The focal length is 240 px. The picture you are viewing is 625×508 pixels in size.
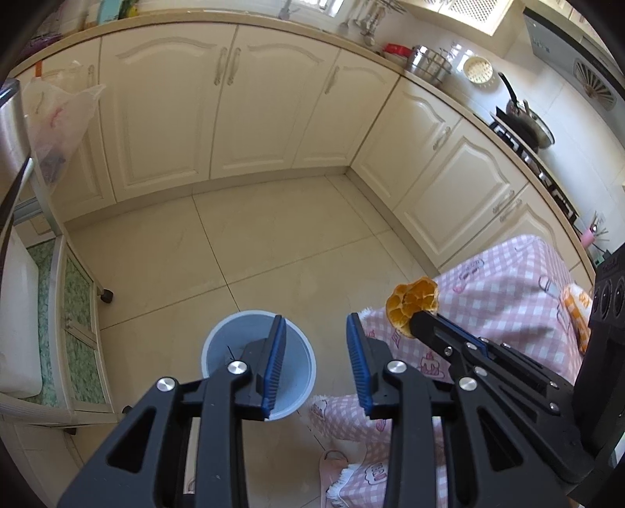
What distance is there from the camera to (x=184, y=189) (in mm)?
897

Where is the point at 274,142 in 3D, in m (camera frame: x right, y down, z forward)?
(-0.180, -0.524, 0.964)

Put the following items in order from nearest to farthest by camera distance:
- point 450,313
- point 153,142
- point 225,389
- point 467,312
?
point 225,389
point 467,312
point 450,313
point 153,142

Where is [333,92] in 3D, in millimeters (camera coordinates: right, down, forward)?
(79, -728, 856)

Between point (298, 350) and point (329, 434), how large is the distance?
225 millimetres

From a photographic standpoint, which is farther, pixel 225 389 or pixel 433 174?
pixel 433 174

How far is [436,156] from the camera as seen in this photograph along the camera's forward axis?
95.5 cm

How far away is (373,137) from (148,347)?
55.92 inches

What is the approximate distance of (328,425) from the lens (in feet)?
1.462

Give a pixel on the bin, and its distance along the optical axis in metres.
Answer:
(234, 344), 0.554 metres

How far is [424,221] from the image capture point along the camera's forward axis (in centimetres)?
112.6

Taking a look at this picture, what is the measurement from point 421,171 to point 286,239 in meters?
0.737

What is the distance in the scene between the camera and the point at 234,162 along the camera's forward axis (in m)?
0.939

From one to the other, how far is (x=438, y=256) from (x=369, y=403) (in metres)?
1.215

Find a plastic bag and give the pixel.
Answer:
[59, 113]

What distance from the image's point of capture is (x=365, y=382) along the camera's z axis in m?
0.077

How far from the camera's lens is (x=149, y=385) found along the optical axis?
1.710 feet

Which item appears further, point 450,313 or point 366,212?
point 366,212

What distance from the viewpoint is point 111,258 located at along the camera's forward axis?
0.663 metres
